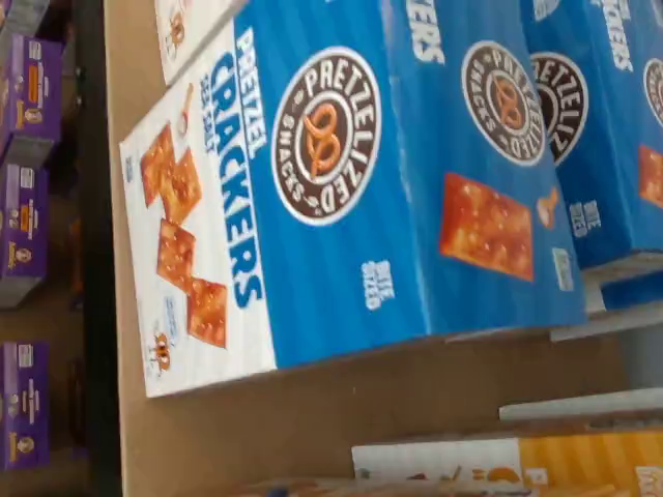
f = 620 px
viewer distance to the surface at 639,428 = 25.5cm
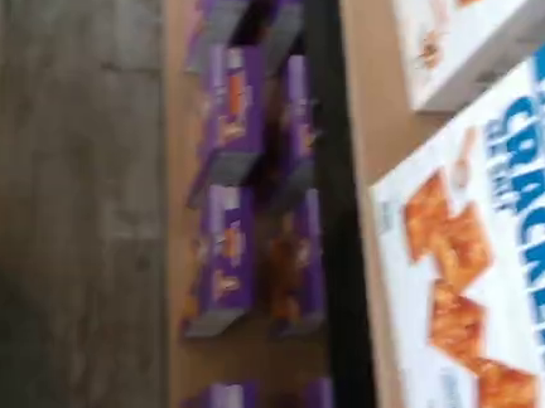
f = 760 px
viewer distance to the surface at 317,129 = 44.2cm
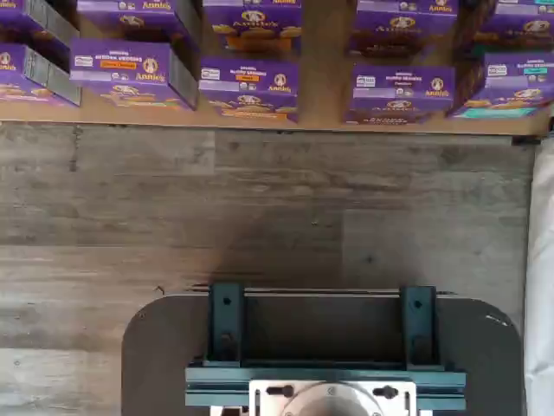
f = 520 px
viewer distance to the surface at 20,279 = 100.9cm
